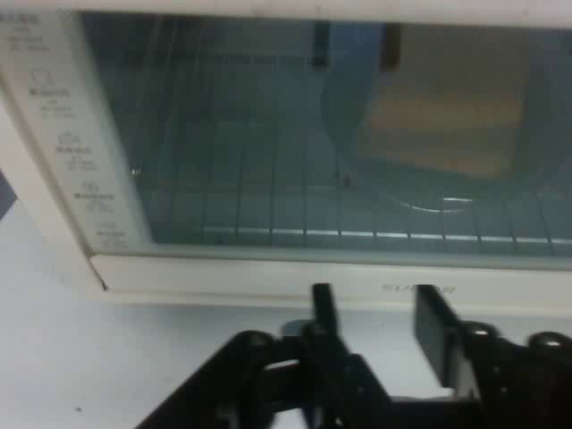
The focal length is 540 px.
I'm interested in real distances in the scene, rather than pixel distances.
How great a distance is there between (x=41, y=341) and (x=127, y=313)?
0.06m

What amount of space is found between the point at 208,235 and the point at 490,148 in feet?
0.66

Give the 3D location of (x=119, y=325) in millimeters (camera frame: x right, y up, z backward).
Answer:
(-117, -78, -380)

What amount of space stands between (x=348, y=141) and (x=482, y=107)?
0.09 metres

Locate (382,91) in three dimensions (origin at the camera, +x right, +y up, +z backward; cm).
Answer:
(6.4, 8.2, -36.1)

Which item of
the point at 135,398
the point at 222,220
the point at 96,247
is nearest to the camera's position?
the point at 96,247

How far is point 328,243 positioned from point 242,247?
0.10 meters

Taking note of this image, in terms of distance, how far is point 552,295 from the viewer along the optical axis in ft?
1.08

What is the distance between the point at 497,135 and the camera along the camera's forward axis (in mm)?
349

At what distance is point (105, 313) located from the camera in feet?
1.26

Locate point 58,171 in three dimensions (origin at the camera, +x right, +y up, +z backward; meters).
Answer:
(-0.107, 0.020, -0.256)

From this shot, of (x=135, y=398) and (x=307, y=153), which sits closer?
(x=135, y=398)

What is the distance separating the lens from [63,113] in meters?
0.23

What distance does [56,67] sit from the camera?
207 mm

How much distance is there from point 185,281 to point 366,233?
5.55 inches

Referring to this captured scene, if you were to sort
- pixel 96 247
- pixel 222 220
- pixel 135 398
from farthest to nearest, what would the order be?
pixel 222 220
pixel 135 398
pixel 96 247

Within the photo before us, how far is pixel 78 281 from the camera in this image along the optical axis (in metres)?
0.34

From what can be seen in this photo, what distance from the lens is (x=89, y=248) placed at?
311 mm

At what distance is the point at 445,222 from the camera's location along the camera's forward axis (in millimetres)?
381

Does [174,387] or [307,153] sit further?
[307,153]

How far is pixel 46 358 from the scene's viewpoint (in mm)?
366

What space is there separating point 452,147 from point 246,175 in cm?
15.6

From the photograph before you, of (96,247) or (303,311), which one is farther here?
(303,311)
